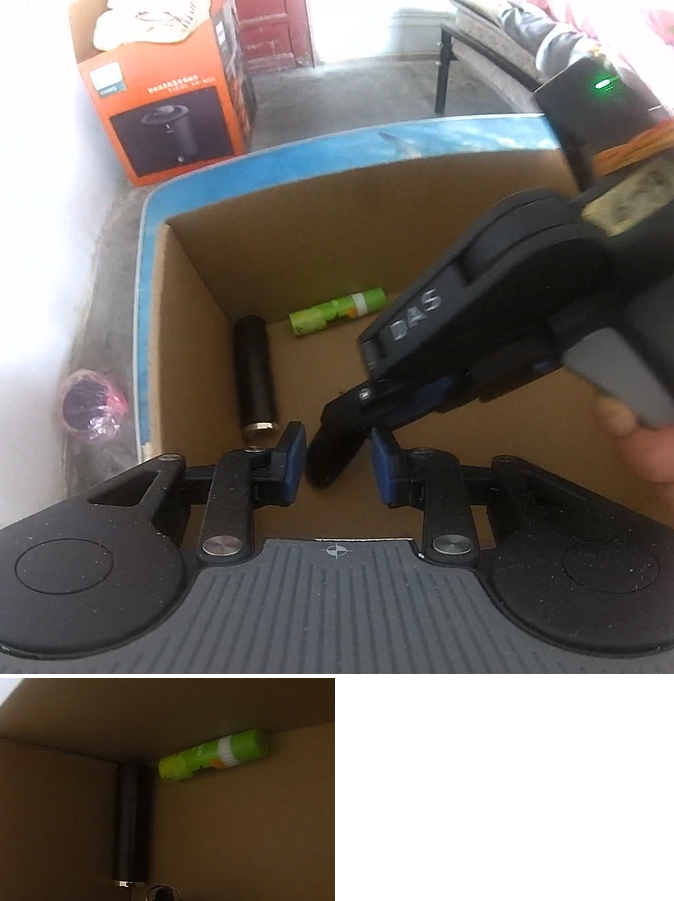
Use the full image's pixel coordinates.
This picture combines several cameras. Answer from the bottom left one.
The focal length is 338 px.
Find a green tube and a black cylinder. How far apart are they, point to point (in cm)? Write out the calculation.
Green tube: pixel (214, 754), depth ≈ 16.0 cm
Black cylinder: pixel (132, 824), depth ≈ 20.6 cm
Gap in the image plane ≈ 5.4 cm
Depth gap = 20.6 - 16.0 = 4.6 cm
Distance = √(gap in the image plane² + depth gap²) = √(5.4² + 4.6²) = 7.1 cm
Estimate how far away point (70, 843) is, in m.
0.198
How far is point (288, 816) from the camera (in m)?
0.146
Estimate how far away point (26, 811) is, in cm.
17.9
